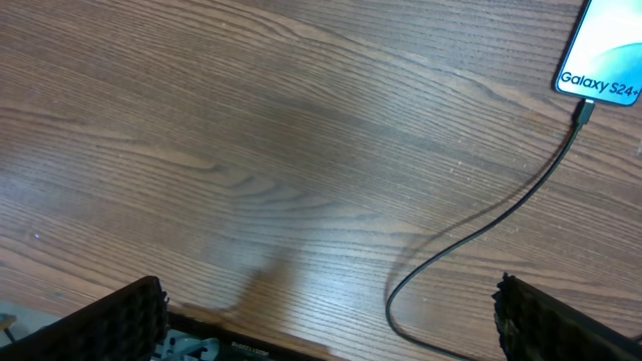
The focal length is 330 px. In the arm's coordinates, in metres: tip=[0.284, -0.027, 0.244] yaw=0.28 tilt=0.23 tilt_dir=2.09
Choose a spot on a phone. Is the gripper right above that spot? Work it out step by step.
Phone: pixel (600, 69)
Where the gripper would land: (335, 158)
Gap right in the image ~ 0.242 m
Gap up in the image ~ 0.089 m
Image right, in the arm's axes = (cos(yaw), sin(yaw)) = (cos(0.28), sin(0.28)) = (0.961, 0.276)
Image up, in the arm's axes = (-sin(yaw), cos(yaw)) = (-0.276, 0.961)
Move = gap right * image right + gap up * image up = 0.242 * (0.961, 0.276) + 0.089 * (-0.276, 0.961) = (0.208, 0.152) m
Goal = tip + move = (0.284, -0.027) + (0.208, 0.152) = (0.492, 0.125) m
Length of the move = sqrt(0.208**2 + 0.152**2) = 0.258 m
Lined up (within 0.02 m)? 0.258 >= 0.02, so no
